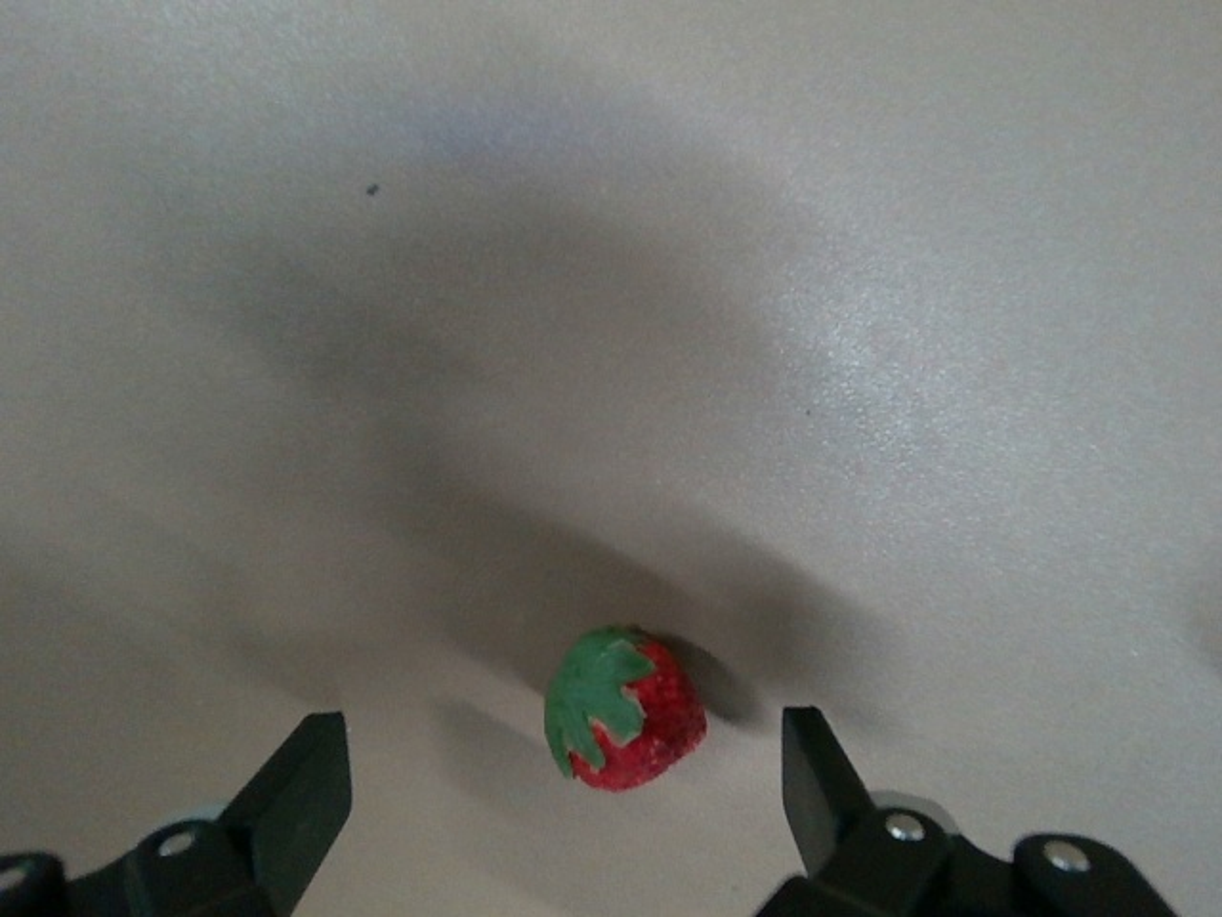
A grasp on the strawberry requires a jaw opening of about 3.1 cm.
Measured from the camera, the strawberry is 14.4 cm away.
